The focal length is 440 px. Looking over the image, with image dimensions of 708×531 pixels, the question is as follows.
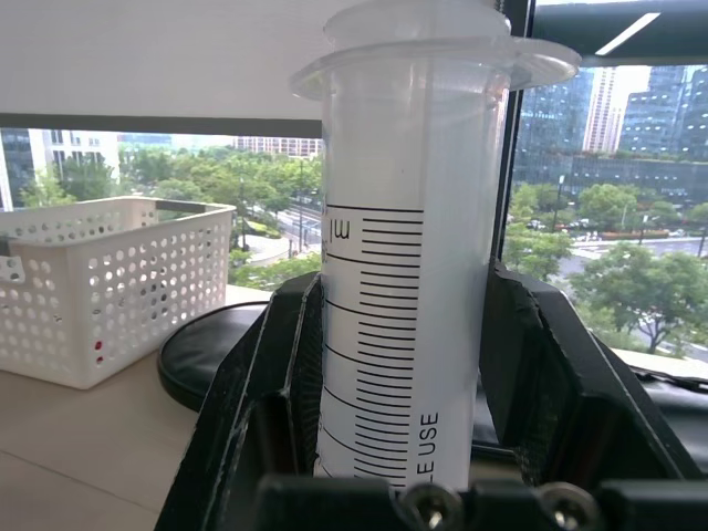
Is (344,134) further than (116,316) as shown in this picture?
No

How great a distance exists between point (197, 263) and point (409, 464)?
1.309 feet

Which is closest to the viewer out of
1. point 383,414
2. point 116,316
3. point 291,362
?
point 291,362

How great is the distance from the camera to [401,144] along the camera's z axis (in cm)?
7.9

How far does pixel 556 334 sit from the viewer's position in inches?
2.58

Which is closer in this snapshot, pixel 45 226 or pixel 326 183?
pixel 326 183

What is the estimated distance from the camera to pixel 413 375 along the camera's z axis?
86mm

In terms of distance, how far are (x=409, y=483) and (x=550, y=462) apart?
3.7 cm

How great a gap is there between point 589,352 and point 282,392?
4.5cm

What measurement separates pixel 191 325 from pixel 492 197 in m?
0.397

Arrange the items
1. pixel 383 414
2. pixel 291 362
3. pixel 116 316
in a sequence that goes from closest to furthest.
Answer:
1. pixel 291 362
2. pixel 383 414
3. pixel 116 316

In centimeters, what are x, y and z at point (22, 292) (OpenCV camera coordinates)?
(-25.1, 2.2, 33.9)

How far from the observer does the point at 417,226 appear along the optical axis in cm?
8.0

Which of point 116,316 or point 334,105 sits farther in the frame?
point 116,316

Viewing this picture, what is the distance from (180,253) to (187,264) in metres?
0.014

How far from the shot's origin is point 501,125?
0.086 metres

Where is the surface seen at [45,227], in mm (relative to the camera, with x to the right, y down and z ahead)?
(-311, -39, 452)

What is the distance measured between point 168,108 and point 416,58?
62.5cm

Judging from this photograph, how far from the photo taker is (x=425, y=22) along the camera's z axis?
7.8 centimetres

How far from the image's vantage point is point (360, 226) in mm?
83

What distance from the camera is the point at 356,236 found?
8.3cm

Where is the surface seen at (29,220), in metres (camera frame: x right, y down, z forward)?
(-0.318, -0.045, 0.439)

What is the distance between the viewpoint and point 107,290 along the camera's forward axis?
1.167 feet
